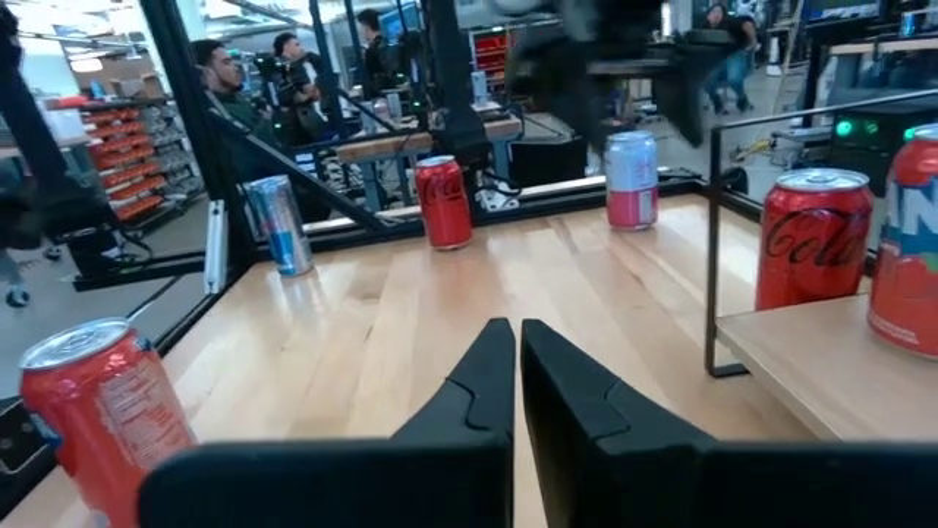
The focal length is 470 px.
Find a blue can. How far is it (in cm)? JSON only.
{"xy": [271, 200], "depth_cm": 64.0}
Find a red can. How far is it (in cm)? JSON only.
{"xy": [818, 200], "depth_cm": 31.6}
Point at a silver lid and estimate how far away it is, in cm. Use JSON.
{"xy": [76, 343], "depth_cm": 26.4}
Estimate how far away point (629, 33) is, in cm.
35.6
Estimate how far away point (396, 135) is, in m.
2.02
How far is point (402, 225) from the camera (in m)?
0.74
